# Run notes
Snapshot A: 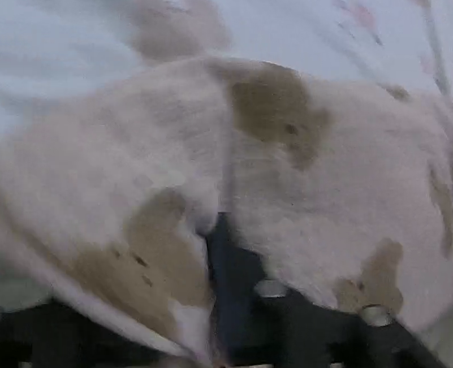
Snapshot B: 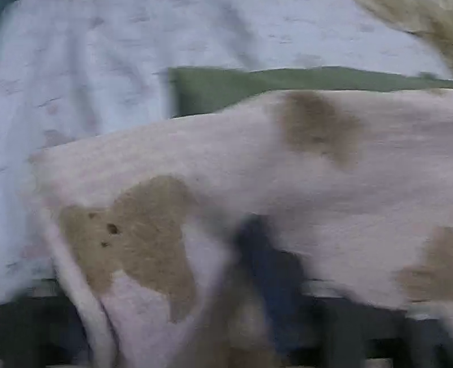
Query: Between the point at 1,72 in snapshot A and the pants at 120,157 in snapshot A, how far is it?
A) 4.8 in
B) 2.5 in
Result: B) 2.5 in
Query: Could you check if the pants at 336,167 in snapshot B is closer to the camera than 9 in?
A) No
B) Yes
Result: B) Yes
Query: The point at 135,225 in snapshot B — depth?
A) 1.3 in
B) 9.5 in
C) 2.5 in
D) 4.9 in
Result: D) 4.9 in
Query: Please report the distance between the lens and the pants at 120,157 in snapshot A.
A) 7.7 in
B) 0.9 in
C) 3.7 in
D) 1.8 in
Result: C) 3.7 in
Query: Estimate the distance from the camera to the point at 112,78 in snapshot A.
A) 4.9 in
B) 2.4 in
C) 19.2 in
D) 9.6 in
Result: A) 4.9 in
